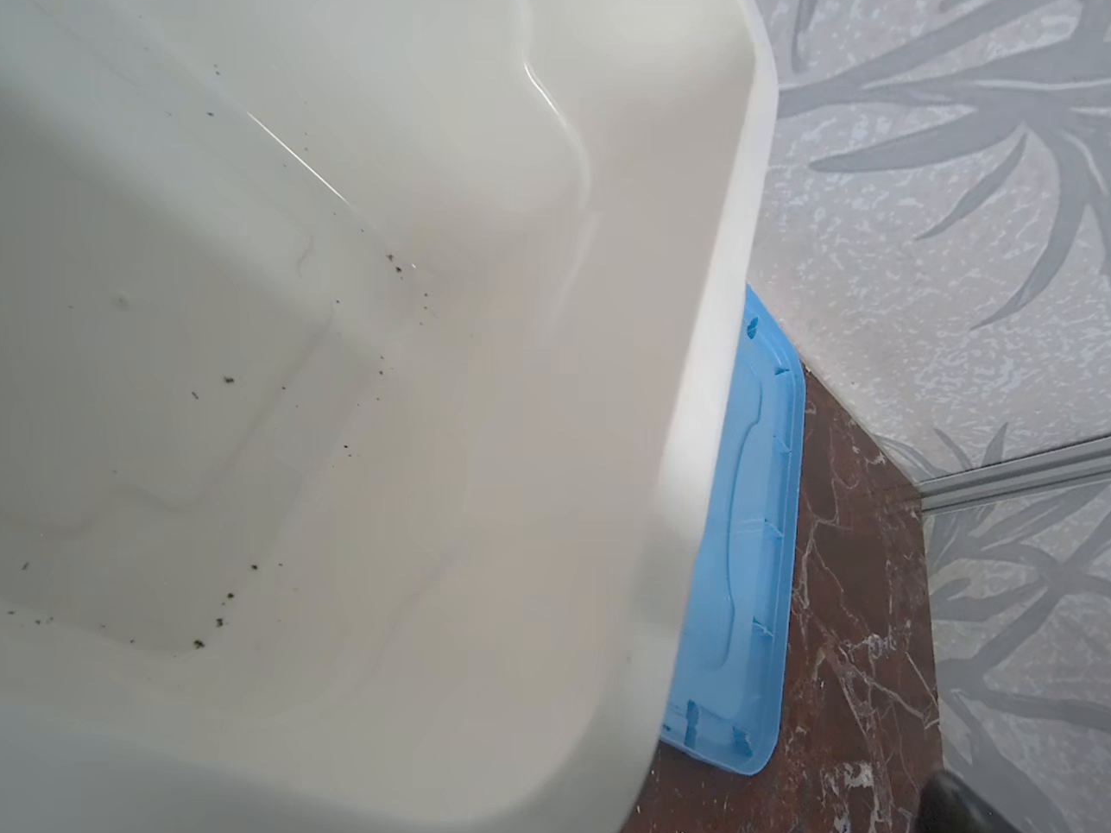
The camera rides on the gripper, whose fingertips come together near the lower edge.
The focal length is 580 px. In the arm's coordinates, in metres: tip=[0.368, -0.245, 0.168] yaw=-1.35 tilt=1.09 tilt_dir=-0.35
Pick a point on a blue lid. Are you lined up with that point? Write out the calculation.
Blue lid: at (722, 716)
Going straight down, the gripper lands at: (292, 769)
Error right in the picture ≈ 0.236 m
Error up in the picture ≈ 0.015 m
Picture right, in the arm's axes = (cos(yaw), sin(yaw)) = (cos(-1.35), sin(-1.35)) = (0.219, -0.976)
Picture up, in the arm's axes = (-sin(yaw), cos(yaw)) = (0.976, 0.219)
Move = error right × picture right + error up × picture up = 0.236 × (0.219, -0.976) + 0.015 × (0.976, 0.219) = (0.066, -0.227) m
New position = tip + move = (0.368, -0.245) + (0.066, -0.227) = (0.434, -0.472) m
Distance to move = √(0.066² + (-0.227)²) = 0.236 m
Lined up (within 0.02 m)? 0.236 ≥ 0.02, so no
